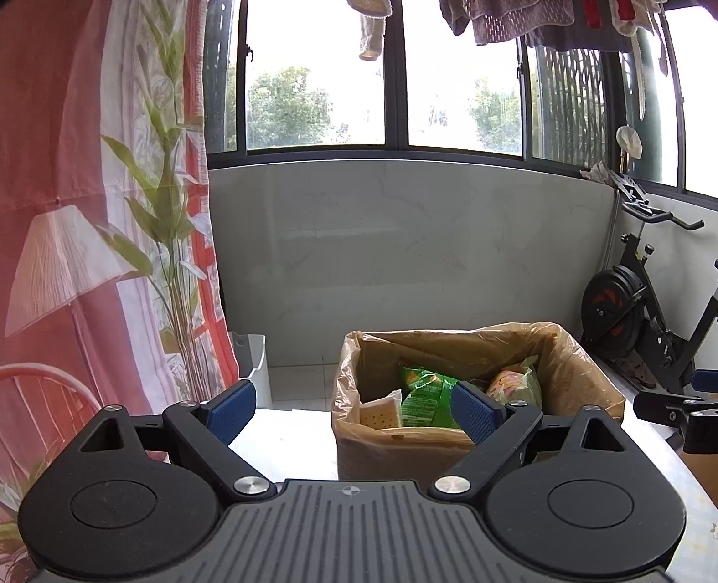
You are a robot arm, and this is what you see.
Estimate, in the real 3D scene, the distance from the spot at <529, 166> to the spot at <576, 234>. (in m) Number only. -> 0.5
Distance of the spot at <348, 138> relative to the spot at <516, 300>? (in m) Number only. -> 1.2
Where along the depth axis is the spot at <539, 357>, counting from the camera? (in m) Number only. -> 0.4
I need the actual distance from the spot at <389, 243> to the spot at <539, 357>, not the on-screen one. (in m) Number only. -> 1.2
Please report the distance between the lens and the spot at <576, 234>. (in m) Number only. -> 1.7
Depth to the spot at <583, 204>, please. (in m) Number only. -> 1.6
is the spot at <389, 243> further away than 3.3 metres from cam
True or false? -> False.
